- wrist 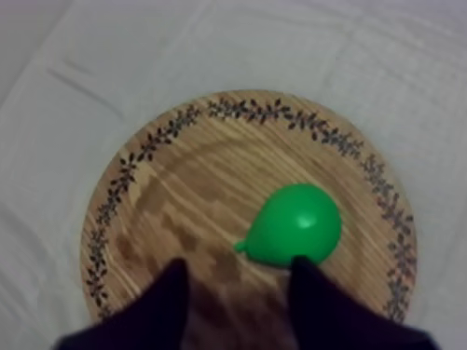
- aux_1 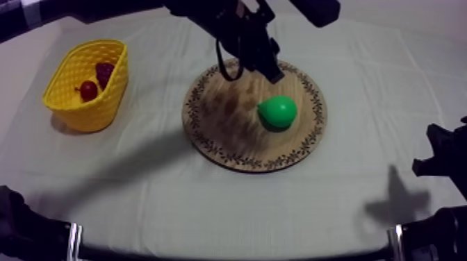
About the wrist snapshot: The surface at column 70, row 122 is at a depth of 42.2 cm.
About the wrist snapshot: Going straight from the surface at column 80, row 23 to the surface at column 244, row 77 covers 25.5 cm.
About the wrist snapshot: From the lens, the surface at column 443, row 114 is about 31.5 cm away.
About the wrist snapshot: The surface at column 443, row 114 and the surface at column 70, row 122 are 43.3 cm apart.
